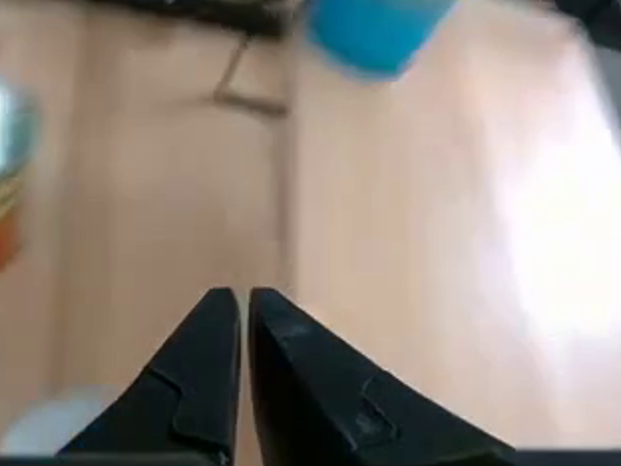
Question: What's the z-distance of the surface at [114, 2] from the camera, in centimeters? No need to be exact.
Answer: The camera is 49 centimeters from the surface at [114, 2].

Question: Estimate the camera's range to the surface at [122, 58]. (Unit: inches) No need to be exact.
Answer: Maybe 18 inches.

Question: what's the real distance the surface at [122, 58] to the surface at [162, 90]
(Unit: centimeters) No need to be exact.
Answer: approx 4 centimeters

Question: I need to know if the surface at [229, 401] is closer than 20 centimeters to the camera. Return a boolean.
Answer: True

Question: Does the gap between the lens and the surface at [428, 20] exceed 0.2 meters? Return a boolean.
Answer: True

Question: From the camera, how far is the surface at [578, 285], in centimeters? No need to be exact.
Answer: 31 centimeters or so.

